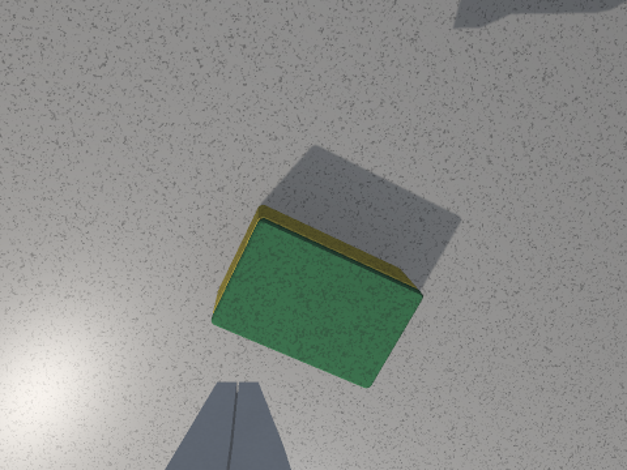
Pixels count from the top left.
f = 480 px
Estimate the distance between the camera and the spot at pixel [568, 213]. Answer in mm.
About 276 mm
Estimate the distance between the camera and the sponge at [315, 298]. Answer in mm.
About 229 mm
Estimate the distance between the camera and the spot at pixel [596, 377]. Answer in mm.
About 306 mm
